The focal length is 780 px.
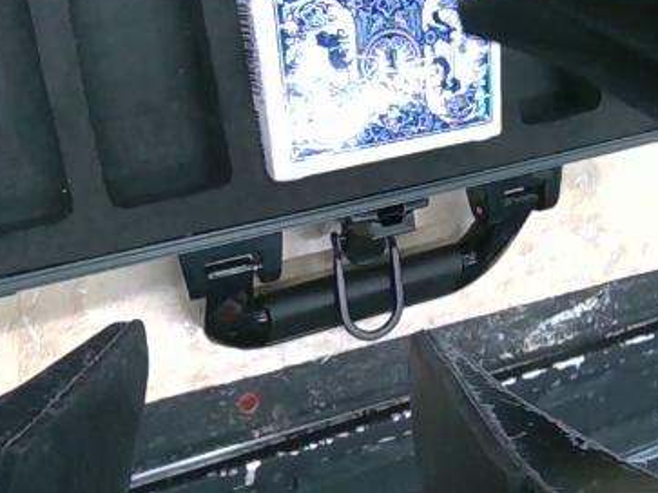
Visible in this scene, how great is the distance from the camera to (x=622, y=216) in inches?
15.66

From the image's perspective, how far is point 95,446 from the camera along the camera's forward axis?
11.1cm

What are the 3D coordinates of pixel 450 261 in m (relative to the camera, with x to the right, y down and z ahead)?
(0.051, 0.006, 0.334)

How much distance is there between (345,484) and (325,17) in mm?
208

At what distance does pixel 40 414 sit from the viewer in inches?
3.77

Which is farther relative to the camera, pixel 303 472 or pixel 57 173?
pixel 303 472

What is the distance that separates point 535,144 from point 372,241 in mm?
74

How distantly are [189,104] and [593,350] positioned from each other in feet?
0.811

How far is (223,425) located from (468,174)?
5.75 inches

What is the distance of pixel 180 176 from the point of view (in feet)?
0.898

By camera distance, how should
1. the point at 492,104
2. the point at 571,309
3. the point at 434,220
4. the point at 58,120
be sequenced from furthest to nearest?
the point at 571,309 → the point at 434,220 → the point at 492,104 → the point at 58,120

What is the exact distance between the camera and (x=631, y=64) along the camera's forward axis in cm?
19.7

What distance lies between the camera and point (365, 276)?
32.0cm

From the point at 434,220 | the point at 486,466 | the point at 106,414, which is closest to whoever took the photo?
the point at 486,466

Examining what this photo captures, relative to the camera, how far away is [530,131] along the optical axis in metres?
0.302

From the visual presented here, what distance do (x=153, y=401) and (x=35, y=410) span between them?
0.227 meters

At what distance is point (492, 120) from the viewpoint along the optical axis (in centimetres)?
28.8

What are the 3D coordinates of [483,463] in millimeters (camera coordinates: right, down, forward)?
(17, 24, 88)

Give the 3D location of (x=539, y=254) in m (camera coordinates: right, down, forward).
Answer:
(0.102, 0.004, 0.381)

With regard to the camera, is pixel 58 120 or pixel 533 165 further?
pixel 533 165

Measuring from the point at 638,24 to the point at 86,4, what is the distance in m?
0.170

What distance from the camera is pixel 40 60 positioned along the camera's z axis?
230 mm
